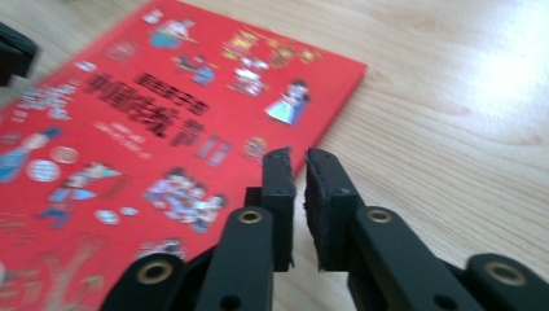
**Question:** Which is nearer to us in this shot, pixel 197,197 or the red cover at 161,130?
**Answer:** pixel 197,197

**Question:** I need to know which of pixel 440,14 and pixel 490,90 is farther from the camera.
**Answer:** pixel 440,14

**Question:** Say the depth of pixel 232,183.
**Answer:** about 12 cm

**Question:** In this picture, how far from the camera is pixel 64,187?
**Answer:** about 14 cm

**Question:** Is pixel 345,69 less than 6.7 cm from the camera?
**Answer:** no

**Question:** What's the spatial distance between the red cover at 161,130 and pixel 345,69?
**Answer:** about 11 cm

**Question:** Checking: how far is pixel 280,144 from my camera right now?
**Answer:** about 13 cm

